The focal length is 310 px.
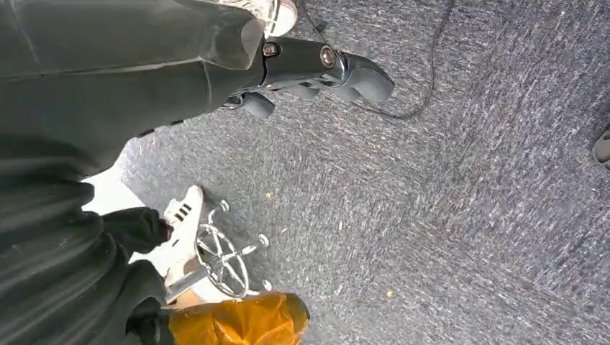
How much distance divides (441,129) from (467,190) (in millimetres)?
139

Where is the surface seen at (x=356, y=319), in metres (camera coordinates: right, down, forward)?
(0.171, 0.473, 1.013)

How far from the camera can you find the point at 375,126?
2.379 ft

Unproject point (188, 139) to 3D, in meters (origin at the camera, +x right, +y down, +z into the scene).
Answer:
(-0.470, -0.145, 1.261)

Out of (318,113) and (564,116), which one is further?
(318,113)

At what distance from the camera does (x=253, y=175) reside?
107.9 centimetres

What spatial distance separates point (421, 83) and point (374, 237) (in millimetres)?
420

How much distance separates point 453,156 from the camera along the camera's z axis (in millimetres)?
636

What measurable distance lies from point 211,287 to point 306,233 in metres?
0.673

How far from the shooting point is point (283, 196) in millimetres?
1023

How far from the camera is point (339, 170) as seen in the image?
0.839 metres

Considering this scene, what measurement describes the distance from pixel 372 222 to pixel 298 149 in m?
0.290

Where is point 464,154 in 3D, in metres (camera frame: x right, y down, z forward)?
(0.321, -0.040, 0.622)

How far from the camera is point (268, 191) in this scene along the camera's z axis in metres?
1.062

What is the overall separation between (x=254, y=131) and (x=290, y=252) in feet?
1.449

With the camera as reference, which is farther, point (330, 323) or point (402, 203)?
point (330, 323)

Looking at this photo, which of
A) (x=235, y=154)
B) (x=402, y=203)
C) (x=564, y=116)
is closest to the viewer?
(x=564, y=116)

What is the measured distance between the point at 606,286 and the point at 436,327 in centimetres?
38.6

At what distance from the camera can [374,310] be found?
944 mm

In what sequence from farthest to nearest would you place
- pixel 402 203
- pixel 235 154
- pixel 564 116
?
pixel 235 154 → pixel 402 203 → pixel 564 116

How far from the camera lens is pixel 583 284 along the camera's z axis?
0.570 meters

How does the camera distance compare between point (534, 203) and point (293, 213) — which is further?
point (293, 213)

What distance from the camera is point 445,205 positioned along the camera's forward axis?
0.683m
